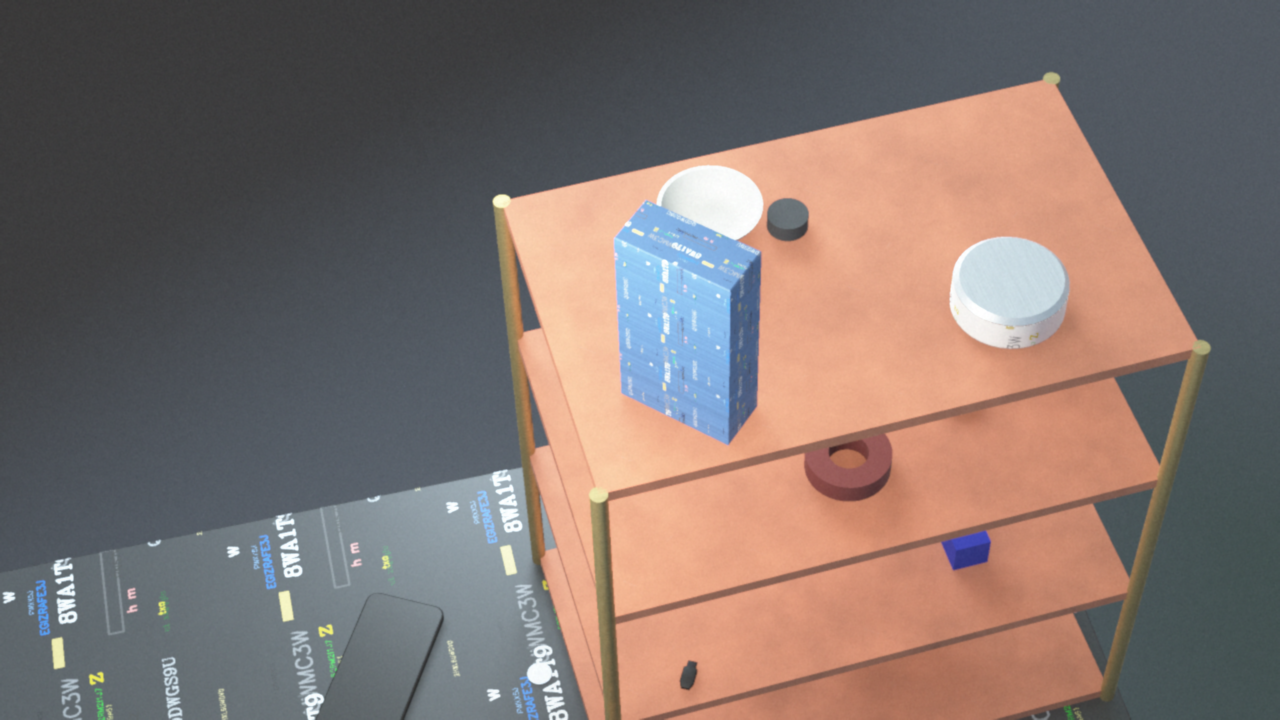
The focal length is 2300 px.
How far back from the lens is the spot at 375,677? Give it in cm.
210 cm
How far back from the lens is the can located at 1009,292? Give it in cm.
167 cm
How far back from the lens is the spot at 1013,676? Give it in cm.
208 cm
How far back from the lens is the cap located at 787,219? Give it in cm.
175 cm
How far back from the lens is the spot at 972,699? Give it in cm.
207 cm
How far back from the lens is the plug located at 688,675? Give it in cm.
190 cm
